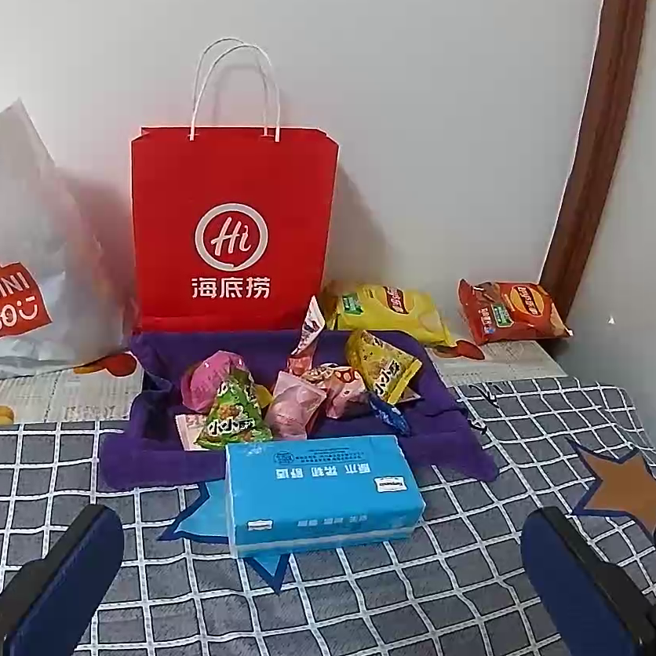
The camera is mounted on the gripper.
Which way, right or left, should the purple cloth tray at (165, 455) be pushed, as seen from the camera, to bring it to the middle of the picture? right
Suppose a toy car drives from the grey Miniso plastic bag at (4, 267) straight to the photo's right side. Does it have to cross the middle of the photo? yes
